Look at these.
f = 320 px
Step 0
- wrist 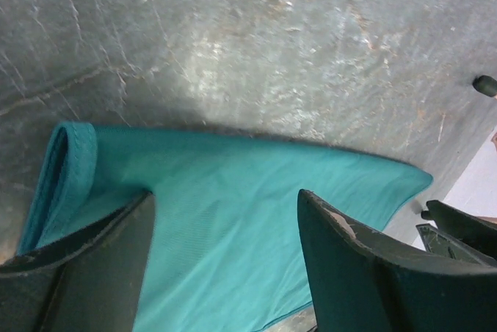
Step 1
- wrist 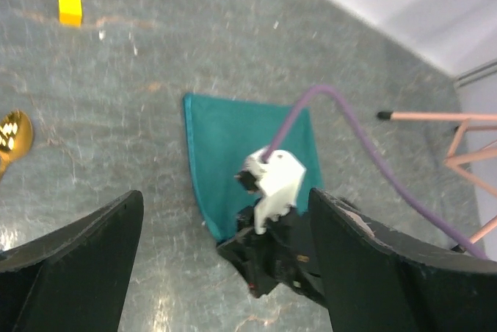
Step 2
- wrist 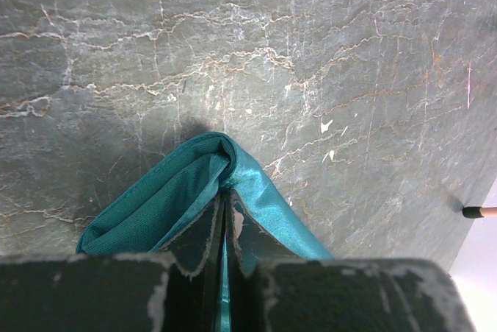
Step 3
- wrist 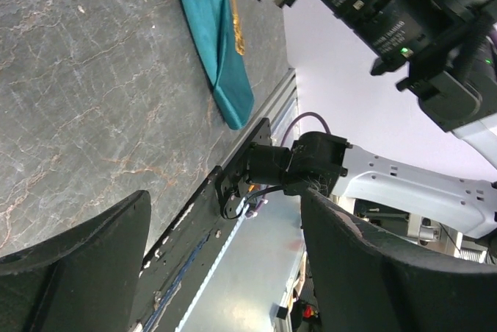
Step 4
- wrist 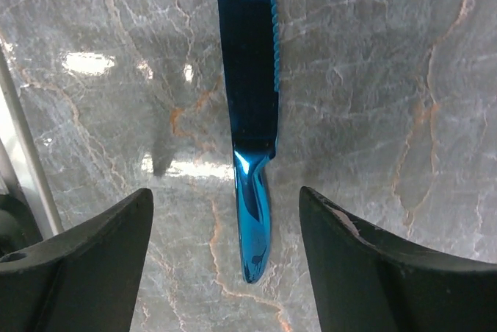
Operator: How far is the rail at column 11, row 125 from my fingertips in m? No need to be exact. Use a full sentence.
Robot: The separation between the fingertips and the rail at column 11, row 125 measures 0.10 m.
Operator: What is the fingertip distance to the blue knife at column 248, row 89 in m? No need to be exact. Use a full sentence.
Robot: The distance from the fingertips to the blue knife at column 248, row 89 is 0.05 m.
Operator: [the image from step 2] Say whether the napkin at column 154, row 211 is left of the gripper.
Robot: Yes
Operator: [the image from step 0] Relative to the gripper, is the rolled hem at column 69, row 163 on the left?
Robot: Yes
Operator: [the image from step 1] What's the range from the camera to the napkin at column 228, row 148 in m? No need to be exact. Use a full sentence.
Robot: Along the camera's viewing axis, the napkin at column 228, row 148 is 0.47 m out.
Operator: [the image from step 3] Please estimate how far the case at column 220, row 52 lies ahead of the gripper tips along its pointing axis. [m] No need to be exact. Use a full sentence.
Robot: The approach-axis offset between the TCP and the case at column 220, row 52 is 0.26 m.
